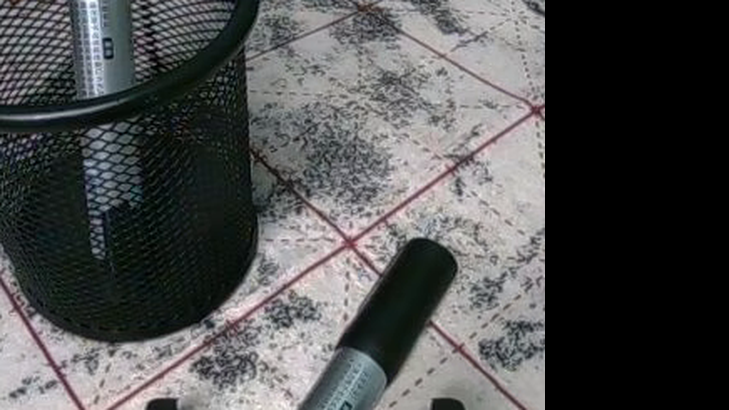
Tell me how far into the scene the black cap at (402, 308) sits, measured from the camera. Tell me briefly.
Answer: Somewhere near 196 mm.
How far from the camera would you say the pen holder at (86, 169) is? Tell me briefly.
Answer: Around 146 mm.
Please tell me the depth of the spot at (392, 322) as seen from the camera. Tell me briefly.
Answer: Approximately 193 mm.
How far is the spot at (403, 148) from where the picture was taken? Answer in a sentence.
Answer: The camera is 257 mm from the spot at (403, 148).
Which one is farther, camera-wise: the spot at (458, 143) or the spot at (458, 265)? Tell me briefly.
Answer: The spot at (458, 143).
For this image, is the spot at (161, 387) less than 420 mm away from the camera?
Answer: Yes
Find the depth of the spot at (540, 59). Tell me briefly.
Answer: 291 mm.
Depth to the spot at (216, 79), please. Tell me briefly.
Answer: Estimated at 151 mm.
